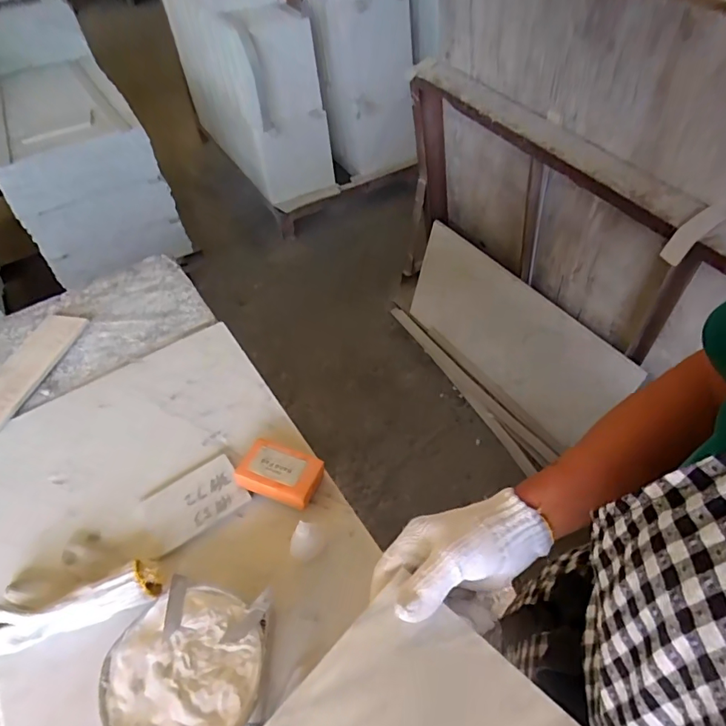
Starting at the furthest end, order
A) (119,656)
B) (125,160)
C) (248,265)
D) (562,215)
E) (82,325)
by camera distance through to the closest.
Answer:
(248,265) > (125,160) > (562,215) > (82,325) > (119,656)

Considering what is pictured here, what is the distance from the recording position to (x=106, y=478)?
2.009 ft

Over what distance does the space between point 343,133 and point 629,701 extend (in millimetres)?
2163

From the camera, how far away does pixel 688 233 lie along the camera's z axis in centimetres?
83.9

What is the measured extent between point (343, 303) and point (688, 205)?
1.21 meters

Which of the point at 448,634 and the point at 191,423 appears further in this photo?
the point at 191,423

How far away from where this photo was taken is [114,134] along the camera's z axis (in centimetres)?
144.4

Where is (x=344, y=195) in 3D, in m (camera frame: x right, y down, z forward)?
(-0.080, -0.728, 2.097)

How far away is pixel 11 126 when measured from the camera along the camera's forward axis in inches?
56.50

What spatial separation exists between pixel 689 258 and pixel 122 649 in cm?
101.9

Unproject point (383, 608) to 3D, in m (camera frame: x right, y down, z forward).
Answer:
(0.016, 0.186, 0.365)

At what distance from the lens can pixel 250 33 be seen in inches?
65.18

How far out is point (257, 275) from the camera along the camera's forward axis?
1.91 metres

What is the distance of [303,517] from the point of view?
1.919 ft

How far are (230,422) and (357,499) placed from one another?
2.678 ft

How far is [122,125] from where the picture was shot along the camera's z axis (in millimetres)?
1477

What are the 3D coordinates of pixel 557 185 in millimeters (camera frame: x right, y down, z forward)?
(431, -393, 1071)

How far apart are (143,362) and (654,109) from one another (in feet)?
3.06

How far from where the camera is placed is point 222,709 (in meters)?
0.43

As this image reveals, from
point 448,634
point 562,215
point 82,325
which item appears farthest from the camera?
point 562,215

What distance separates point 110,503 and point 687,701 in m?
0.59

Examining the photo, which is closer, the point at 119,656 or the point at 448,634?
the point at 448,634

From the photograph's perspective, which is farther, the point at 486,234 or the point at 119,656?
the point at 486,234
